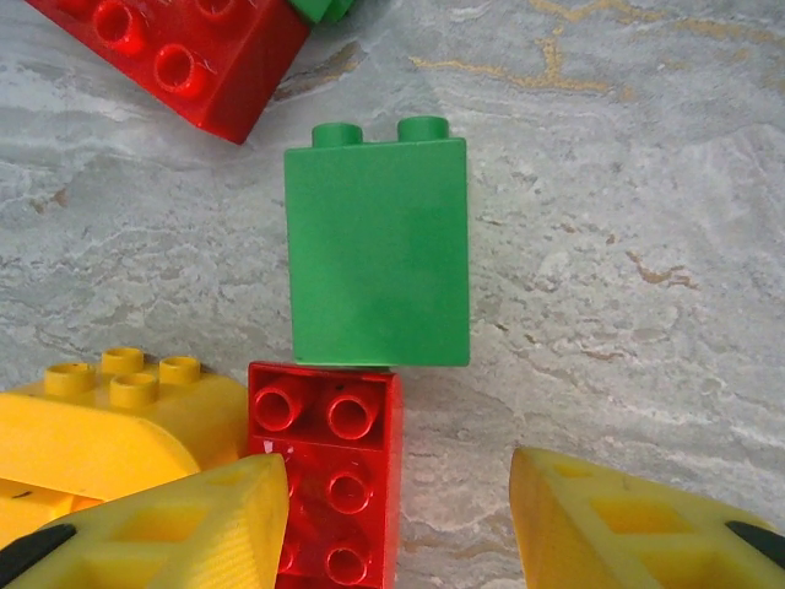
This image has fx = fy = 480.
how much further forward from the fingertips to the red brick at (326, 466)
0.6 cm.
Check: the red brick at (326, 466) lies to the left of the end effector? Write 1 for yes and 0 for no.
1
